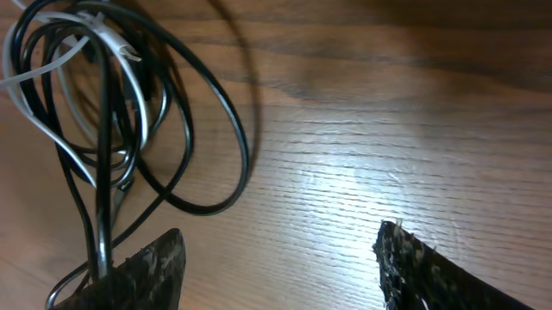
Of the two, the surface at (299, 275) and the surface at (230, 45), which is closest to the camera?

the surface at (230, 45)

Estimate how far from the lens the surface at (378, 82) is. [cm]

roughly 11.9 cm

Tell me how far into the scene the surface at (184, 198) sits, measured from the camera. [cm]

roughly 19.8 cm

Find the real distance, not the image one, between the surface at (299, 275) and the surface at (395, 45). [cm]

roughly 14.4 cm

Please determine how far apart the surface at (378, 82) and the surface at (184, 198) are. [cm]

roughly 14.8 cm

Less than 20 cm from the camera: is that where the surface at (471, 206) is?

yes

